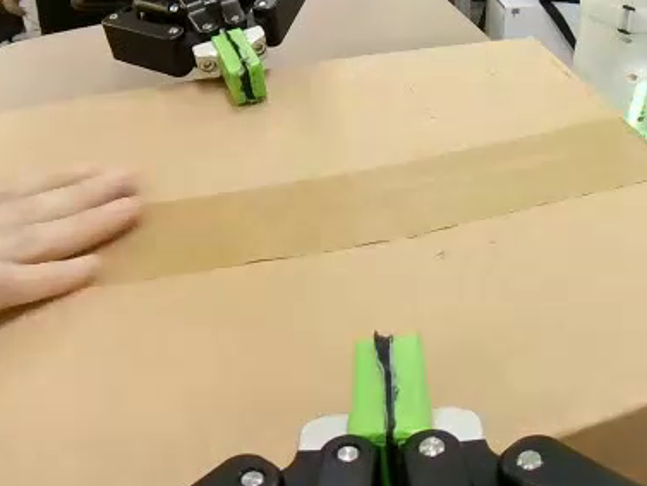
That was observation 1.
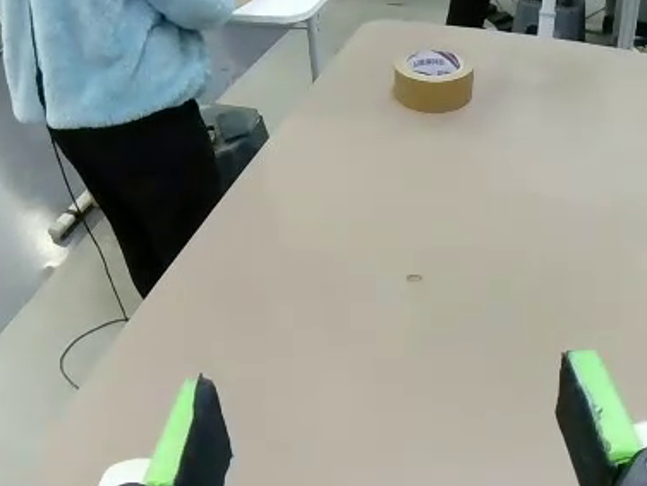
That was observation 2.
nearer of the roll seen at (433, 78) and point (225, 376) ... Point (225, 376).
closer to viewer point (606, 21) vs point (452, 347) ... Point (452, 347).
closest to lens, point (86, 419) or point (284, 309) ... Point (86, 419).
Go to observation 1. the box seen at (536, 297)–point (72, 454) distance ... 14.9 cm.
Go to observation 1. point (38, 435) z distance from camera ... 16.3 cm.
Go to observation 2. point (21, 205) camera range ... 218.5 cm.
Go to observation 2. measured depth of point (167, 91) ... 90.8 cm.
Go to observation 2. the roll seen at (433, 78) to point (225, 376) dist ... 48.2 cm.
